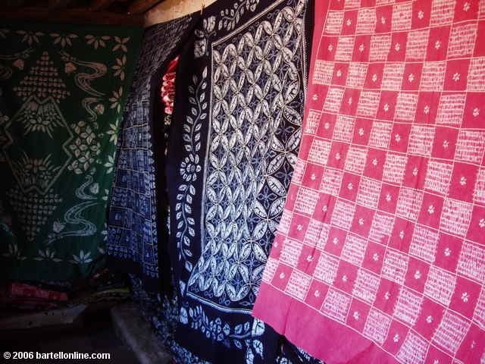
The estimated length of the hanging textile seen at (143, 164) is 1.80 m.
